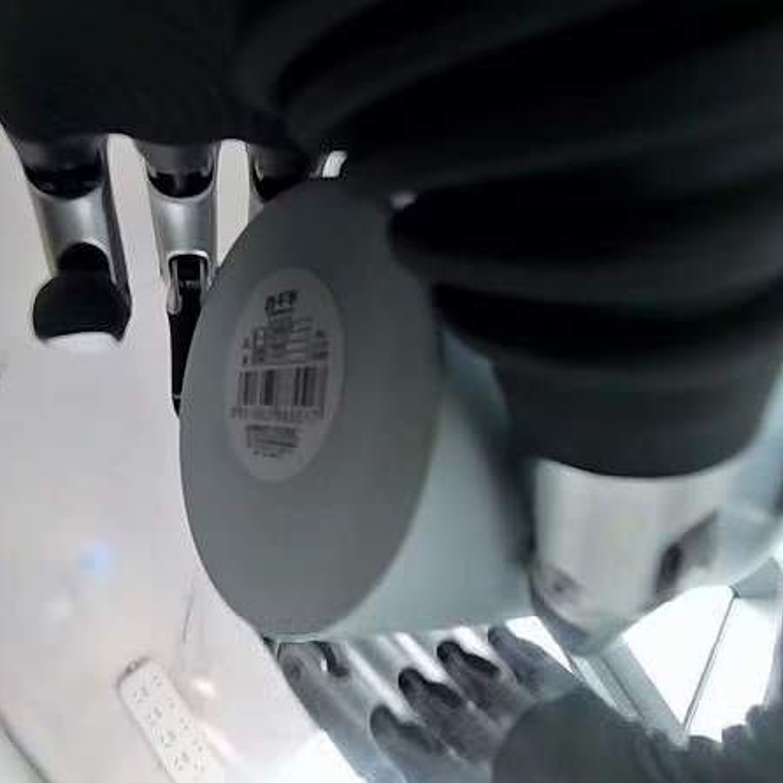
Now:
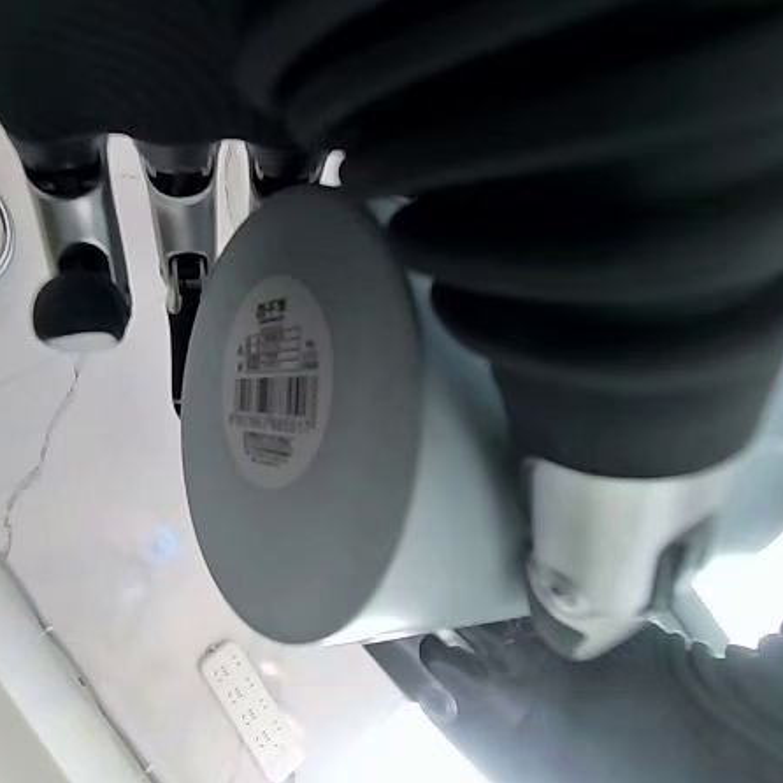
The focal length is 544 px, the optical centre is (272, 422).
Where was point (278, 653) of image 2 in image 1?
[208, 671]
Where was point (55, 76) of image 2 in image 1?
on the gripper
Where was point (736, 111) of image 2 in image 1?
on the gripper
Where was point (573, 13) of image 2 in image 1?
on the gripper
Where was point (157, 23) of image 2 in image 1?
on the gripper
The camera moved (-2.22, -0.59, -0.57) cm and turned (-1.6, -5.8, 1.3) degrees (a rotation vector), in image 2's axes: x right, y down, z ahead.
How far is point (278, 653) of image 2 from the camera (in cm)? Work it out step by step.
Match in image 1: (208, 671)
Lens distortion: small
Without the rotation = (208, 671) rotated by (1.6, 5.8, -1.3) degrees = (269, 652)
Shift in x = 269 - 278 = -9 px, too small to triangulate
Depth ≈ 92.2 cm
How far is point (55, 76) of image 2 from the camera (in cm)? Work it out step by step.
Match in image 1: it moves with the camera, so can't triangulate
Depth ≈ 7.3 cm
